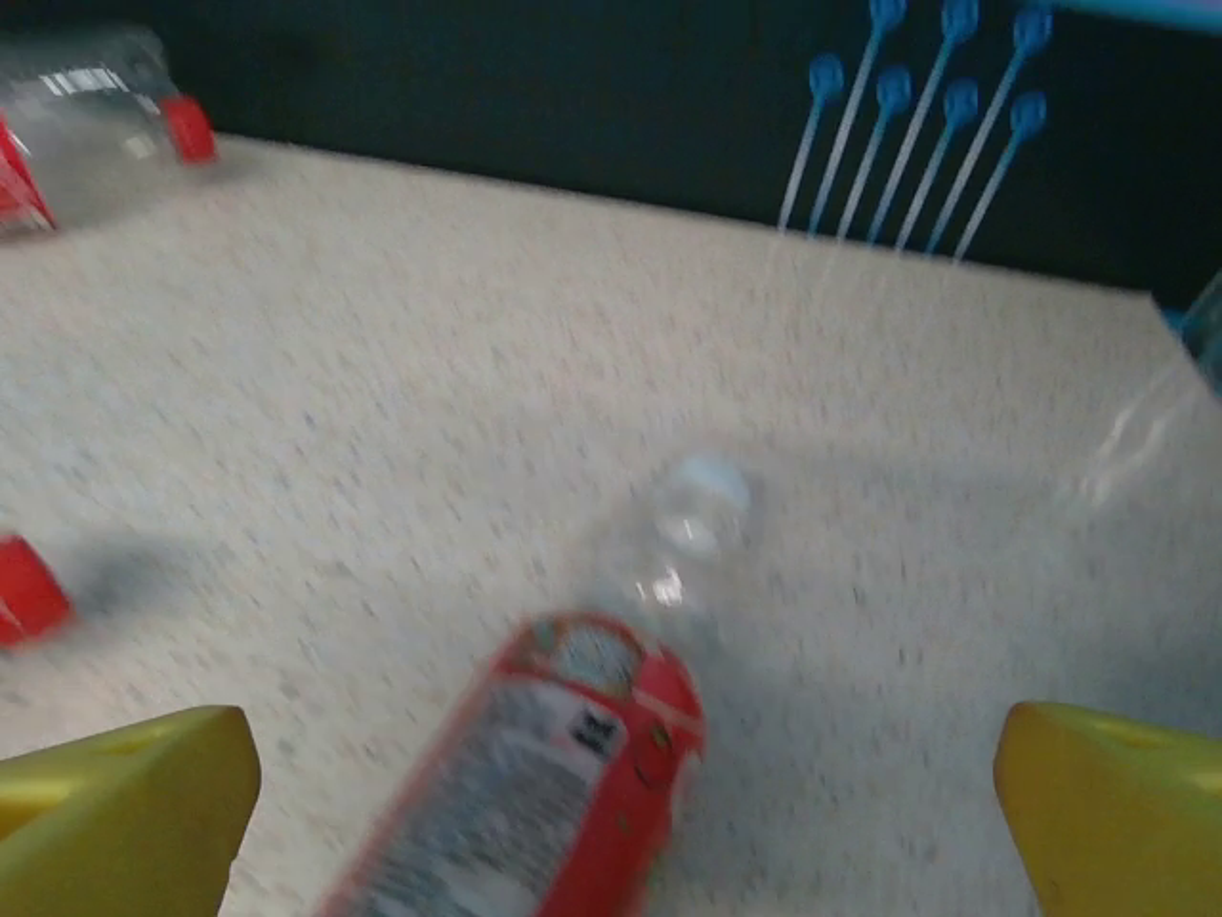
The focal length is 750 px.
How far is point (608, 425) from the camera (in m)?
0.32
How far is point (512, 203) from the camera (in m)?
0.43
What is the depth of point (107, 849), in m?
0.07
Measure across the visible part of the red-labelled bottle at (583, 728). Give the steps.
True size ~ 5.6 cm
Endpoints: (489, 666), (684, 796)
Apparent size = sqrt((684 - 489)**2 + (796 - 666)**2) = 234 px
